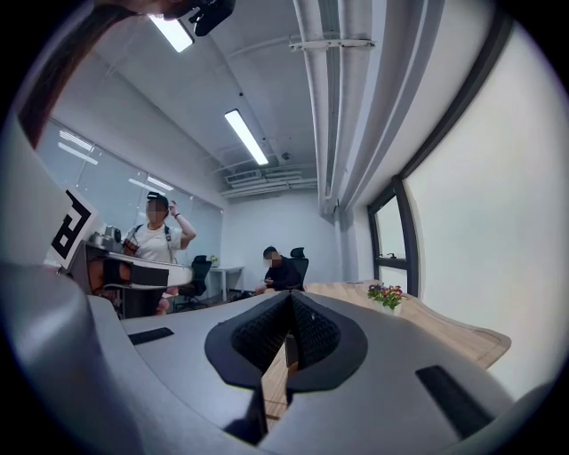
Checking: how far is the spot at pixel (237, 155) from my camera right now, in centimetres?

about 283.6cm

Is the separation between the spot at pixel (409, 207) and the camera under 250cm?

yes

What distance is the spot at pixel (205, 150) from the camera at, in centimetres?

about 281.7cm

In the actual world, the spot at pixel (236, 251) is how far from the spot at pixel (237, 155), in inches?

about 95.9in

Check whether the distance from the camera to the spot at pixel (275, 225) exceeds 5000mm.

no

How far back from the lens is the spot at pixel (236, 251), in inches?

about 133.0in

